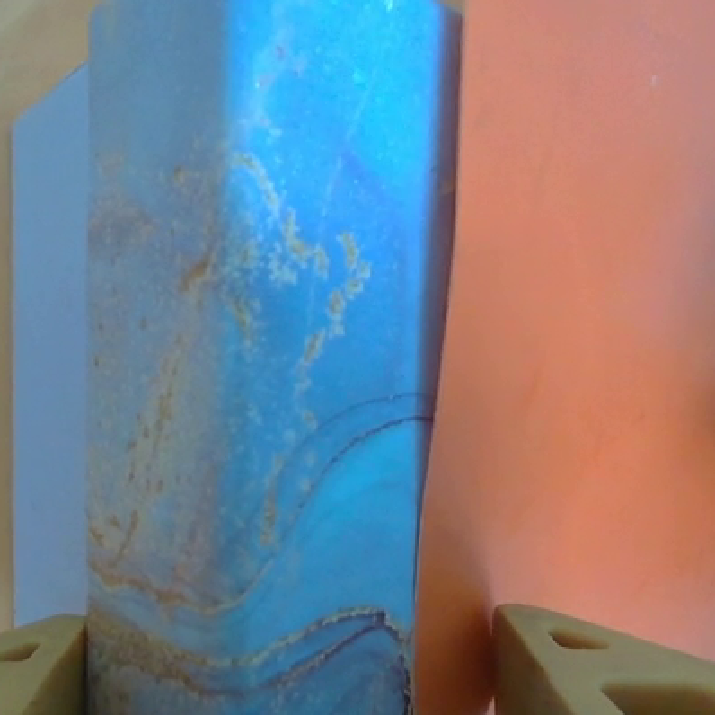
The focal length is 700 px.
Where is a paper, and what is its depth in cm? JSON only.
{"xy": [613, 320], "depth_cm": 10.8}
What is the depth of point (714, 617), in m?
0.13
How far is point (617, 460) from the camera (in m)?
0.11
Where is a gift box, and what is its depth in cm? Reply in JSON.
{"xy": [254, 410], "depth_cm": 6.3}
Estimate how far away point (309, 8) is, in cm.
6.4
